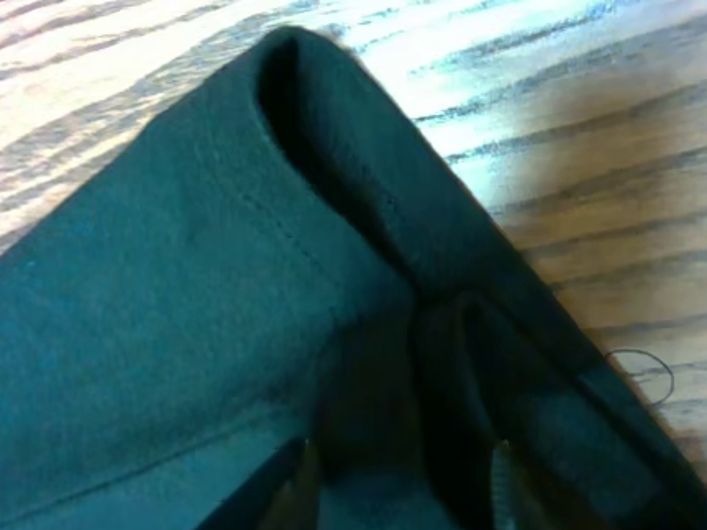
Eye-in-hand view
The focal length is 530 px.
<question>Camera distance of the spot at <220, 5>, in cm? Round it.</question>
<answer>11</answer>
<question>Is it the case that the spot at <458, 53> is closer to the camera than the spot at <181, 361>? Reply YES or NO.</question>
<answer>YES</answer>
<question>Depth to the spot at <576, 197>, please. In cm, please. Round it.</question>
<answer>10</answer>
<question>The spot at <410, 284> — depth, in cm? Round it.</question>
<answer>11</answer>
<question>How far is the spot at <407, 333> located from the spot at <458, 53>, in cm? Round it.</question>
<answer>5</answer>
<question>Is the distance from the camera to the spot at <407, 333> greater than the distance to the spot at <79, 427>? Reply YES or NO.</question>
<answer>NO</answer>
<question>How much is the distance from the spot at <220, 5> to the spot at <410, 284>, in cm? Round it.</question>
<answer>7</answer>
<question>If I drew a straight line from the spot at <79, 427> to the spot at <576, 197>, how long would it be, in cm? Round it.</question>
<answer>13</answer>
